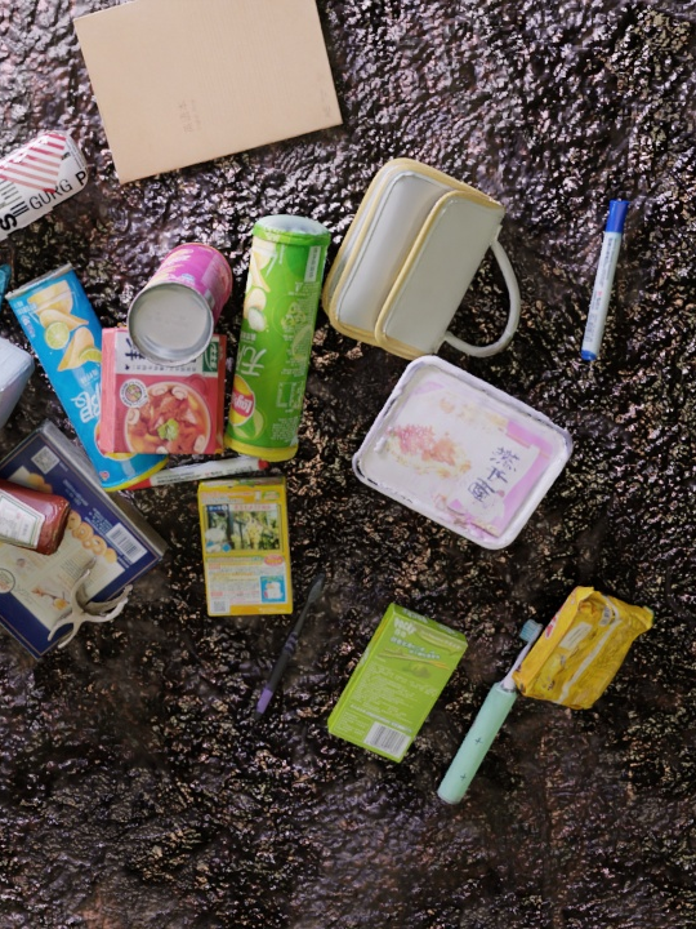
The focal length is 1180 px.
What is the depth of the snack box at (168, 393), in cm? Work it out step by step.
Edges: (100, 391), (224, 391)
Physical size parallel to the image plane ≈ 11.5 cm
Size in the image = 224 - 100 = 124 px
Distance = focal length * physical size / size in the image = 1180 * 11.5 / 124 = 109.4 cm
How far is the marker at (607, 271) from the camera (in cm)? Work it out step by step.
Edges: (620, 199), (589, 361)
Physical size parallel to the image plane ≈ 15.0 cm
Size in the image = sqrt((620 - 589)^2 + (361 - 199)^2) = 165 px
Distance = focal length * physical size / size in the image = 1180 * 15.0 / 165 = 107.3 cm
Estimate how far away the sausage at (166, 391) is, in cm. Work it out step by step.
Edges: (128, 334), (128, 450)
Physical size parallel to the image plane ≈ 11.2 cm
Size in the image = 450 - 334 = 116 px
Distance = focal length * physical size / size in the image = 1180 * 11.2 / 116 = 113.9 cm
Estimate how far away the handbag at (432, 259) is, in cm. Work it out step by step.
Edges: (413, 159), (413, 359)
Physical size parallel to the image plane ≈ 18.1 cm
Size in the image = 359 - 159 = 200 px
Distance = focal length * physical size / size in the image = 1180 * 18.1 / 200 = 106.8 cm
